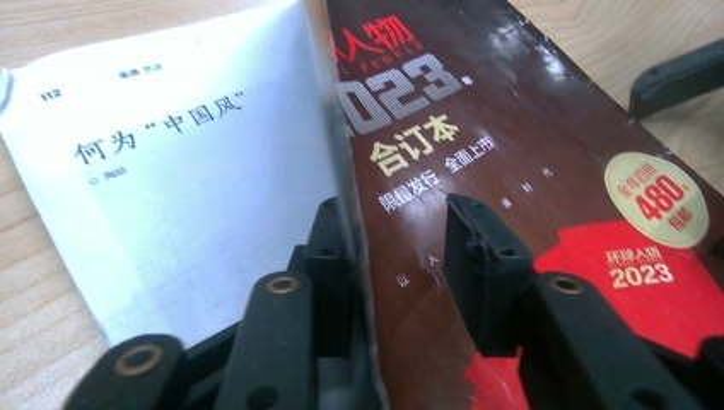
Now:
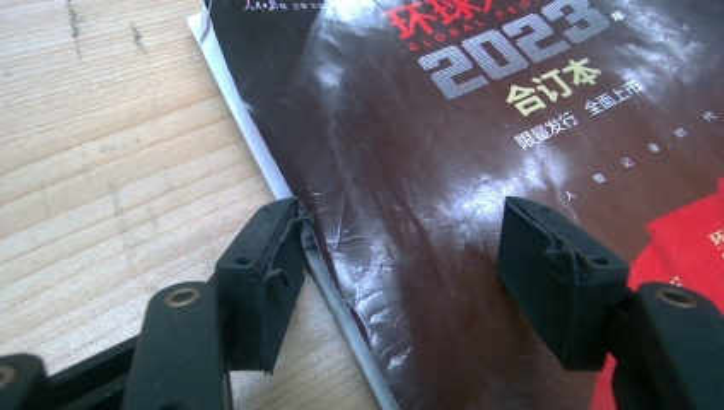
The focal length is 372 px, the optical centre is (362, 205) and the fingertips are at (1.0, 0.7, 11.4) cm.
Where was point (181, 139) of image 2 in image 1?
out of view
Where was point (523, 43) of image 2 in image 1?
[385, 98]
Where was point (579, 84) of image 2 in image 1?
[439, 141]
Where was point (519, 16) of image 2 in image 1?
[382, 70]
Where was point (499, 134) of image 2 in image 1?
[364, 194]
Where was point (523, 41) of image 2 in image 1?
[386, 96]
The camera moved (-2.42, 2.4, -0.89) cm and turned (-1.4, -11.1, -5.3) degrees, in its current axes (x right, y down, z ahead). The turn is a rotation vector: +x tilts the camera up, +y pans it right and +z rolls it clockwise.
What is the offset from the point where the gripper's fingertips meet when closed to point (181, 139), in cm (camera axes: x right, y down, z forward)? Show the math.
In image 1: out of view, so can't triangulate
Estimated depth ≈ 12.8 cm
Right of the camera = (x - centre x) * depth / focal length = (181 - 362) * 12.8 / 372 = -6.2 cm
Down from the camera = (y - centre y) * depth / focal length = (139 - 205) * 12.8 / 372 = -2.3 cm
Offset = (right, down, depth) - fingertips = (-6.2, -2.3, 12.8) - (1.0, 0.7, 11.4) = (-7.2, -3.0, 1.4) cm
Between the fingers? no
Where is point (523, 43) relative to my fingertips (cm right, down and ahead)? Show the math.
In image 1: (385, 98)
Lens distortion: small
Without the rotation = (385, 98) rotated by (1.4, 11.1, 5.3) degrees = (470, 90)
Shift in x = 470 - 523 = -53 px
Pixels from centre = 470 - 362 = 108 px
Depth = (focal length * move right - pixels from centre * move ahead) / shift = (372 * (-2.42) - 108 * (-0.89)) / (-53) = (-900.24 - (-96.12)) / (-53) = -804.12 / (-53) = 15.2 cm
Right of the camera = (x - centre x) * depth / focal length = (523 - 362) * 15.2 / 372 = 6.6 cm
Down from the camera = (y - centre y) * depth / focal length = (43 - 205) * 15.2 / 372 = -6.6 cm
Offset = (right, down, depth) - fingertips = (6.6, -6.6, 15.2) - (1.0, 0.7, 11.4) = (5.6, -7.3, 3.8) cm
Between the fingers? no
